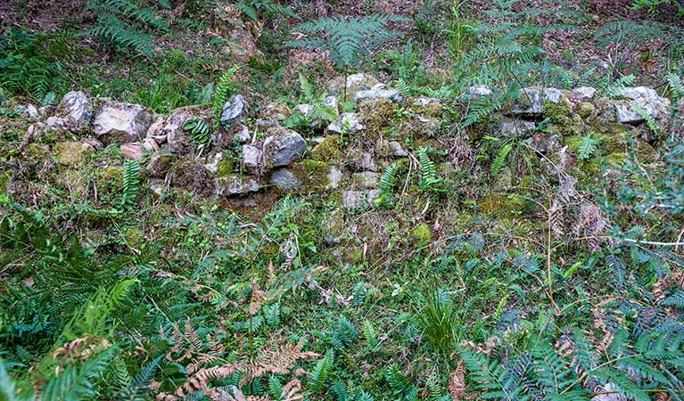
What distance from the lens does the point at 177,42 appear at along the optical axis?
5.04 meters

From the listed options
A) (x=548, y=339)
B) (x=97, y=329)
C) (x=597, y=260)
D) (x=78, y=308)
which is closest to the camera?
(x=97, y=329)

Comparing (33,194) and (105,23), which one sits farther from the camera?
(105,23)

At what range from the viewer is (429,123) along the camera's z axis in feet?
12.4

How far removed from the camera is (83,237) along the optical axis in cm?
321

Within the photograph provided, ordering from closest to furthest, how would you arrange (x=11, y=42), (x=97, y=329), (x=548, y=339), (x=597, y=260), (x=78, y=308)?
(x=97, y=329)
(x=78, y=308)
(x=548, y=339)
(x=597, y=260)
(x=11, y=42)

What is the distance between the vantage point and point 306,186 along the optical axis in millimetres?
3566

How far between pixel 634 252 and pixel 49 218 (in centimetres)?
393

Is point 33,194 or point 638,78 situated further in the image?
point 638,78

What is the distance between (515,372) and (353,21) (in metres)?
3.11

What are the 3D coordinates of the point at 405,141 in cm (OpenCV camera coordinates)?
(53, -50, 373)

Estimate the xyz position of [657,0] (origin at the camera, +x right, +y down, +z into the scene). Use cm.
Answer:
(151, -96, 213)

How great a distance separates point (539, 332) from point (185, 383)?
2055 mm

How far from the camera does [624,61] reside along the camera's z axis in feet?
16.2

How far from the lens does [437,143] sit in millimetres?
3764

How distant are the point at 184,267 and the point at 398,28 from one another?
4086 mm

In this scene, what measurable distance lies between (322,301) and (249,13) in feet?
11.1

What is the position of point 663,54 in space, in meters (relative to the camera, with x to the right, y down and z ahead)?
(3.83, -1.73, 5.31)

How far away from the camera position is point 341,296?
312cm

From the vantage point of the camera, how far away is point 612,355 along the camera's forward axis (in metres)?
2.34

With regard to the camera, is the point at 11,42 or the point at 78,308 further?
the point at 11,42

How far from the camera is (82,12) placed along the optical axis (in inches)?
196

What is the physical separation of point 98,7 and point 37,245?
11.5ft
